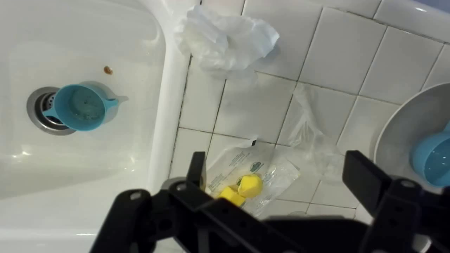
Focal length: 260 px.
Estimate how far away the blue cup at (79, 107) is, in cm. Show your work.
Actual size ≈ 9.7 cm
Edges: (67, 127), (95, 85)
Size in pixels = sqrt((95 - 67)^2 + (127 - 85)^2) = 50 px
Distance from the camera = focal length * actual size / size in pixels = 260 * 9.7 / 50 = 50.4 cm
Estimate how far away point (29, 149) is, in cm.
56.6
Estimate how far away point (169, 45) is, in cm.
35.6
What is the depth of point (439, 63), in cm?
42.4
